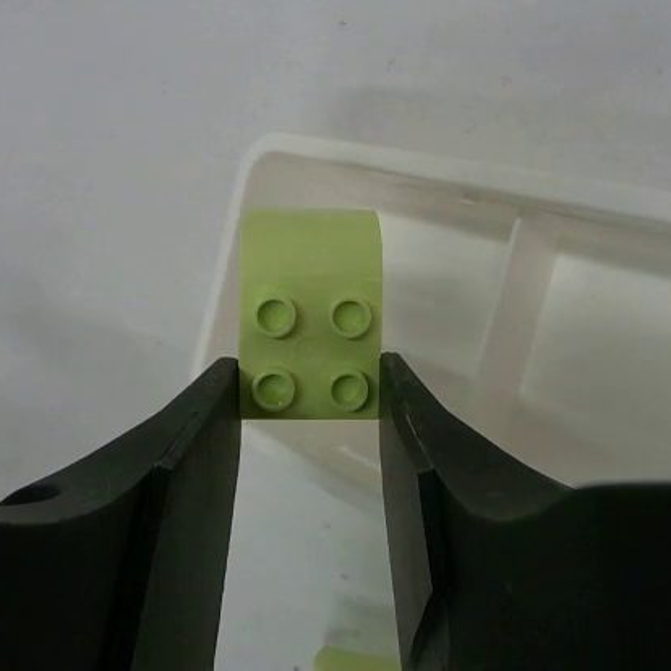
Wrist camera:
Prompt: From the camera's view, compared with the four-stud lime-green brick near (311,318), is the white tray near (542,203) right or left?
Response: right

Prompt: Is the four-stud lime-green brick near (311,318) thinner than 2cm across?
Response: no

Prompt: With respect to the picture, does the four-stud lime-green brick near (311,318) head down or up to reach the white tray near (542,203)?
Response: up

